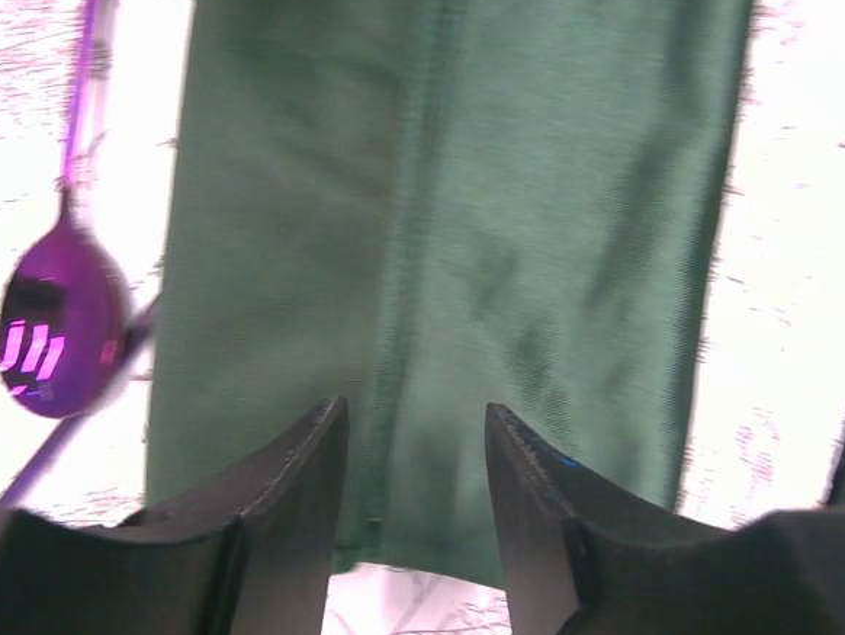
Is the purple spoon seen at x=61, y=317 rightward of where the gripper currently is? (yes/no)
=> No.
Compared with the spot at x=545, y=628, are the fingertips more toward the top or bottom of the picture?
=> Top.
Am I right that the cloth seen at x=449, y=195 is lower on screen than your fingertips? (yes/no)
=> No.
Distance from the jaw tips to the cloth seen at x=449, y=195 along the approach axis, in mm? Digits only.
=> 65
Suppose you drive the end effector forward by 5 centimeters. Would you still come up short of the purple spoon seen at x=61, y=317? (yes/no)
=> No.
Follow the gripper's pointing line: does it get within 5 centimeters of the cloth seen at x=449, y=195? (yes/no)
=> Yes.
